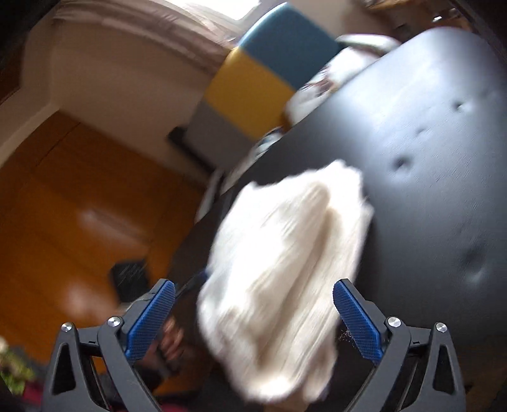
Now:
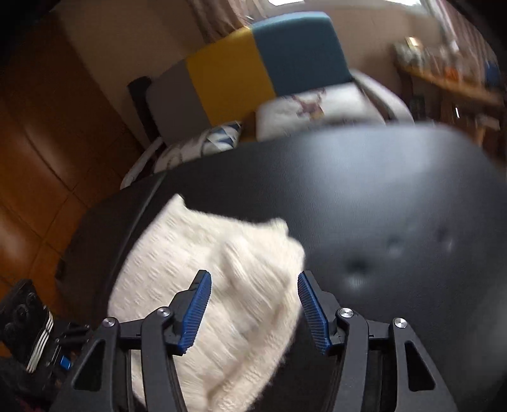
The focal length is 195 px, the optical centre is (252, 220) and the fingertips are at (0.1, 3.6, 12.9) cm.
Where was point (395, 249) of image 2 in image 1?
[424, 134]
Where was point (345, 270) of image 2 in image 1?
[393, 167]
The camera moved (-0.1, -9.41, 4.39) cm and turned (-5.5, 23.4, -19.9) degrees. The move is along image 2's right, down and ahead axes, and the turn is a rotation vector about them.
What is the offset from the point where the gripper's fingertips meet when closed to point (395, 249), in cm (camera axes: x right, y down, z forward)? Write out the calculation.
Same point in image 1: (424, 134)
Lens distortion: too large to triangulate
Estimated depth ≈ 18.2 cm
Right of the camera ≈ 16.9 cm
Down from the camera ≈ 3.3 cm
From the fingertips = (right, down, depth) - fingertips = (16.9, 3.3, 18.2) - (0.1, 3.6, 12.9) = (16.8, -0.3, 5.3) cm
Between the fingers? no
